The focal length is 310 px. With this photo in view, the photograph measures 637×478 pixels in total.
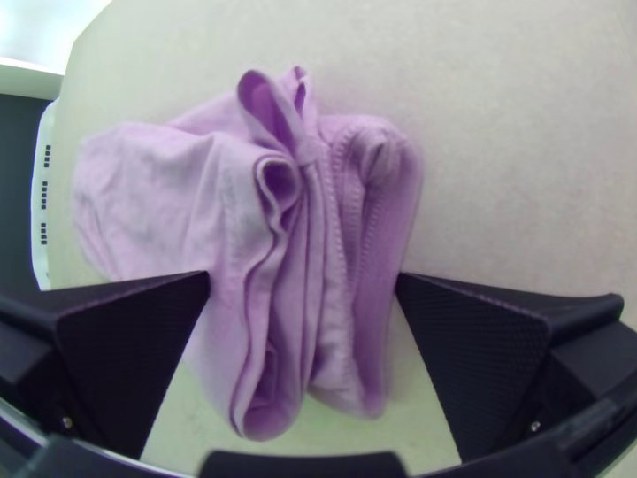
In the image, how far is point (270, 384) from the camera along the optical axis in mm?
104

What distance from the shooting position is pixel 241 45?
149 millimetres

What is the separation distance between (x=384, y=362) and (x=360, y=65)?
13.0cm

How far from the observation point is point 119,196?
152 millimetres

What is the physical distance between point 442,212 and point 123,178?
0.17m

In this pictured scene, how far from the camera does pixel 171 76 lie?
186mm

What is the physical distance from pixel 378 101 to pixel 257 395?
127 mm

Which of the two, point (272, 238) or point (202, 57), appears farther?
point (202, 57)

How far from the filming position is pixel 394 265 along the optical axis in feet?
0.38

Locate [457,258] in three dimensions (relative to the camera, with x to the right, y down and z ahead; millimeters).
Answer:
(53, 9, 107)

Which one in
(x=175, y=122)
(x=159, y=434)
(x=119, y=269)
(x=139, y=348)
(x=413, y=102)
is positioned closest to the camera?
(x=139, y=348)

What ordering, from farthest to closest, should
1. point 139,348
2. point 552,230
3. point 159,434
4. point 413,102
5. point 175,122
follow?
point 159,434 > point 175,122 > point 413,102 > point 552,230 > point 139,348

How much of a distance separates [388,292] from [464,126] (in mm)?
71

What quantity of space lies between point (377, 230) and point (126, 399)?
9.9 cm

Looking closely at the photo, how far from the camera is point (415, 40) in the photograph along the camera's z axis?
0.338 feet

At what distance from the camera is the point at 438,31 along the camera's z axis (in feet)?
0.32

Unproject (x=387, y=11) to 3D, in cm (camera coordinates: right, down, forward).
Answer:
(3.3, -10.1, 10.6)

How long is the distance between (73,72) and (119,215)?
500 mm

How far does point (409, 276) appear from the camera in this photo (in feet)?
0.35

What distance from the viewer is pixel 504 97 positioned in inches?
3.55

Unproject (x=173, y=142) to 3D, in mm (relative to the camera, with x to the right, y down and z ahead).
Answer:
(-65, -42, 120)

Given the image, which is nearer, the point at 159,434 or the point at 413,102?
the point at 413,102

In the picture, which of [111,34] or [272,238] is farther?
[111,34]
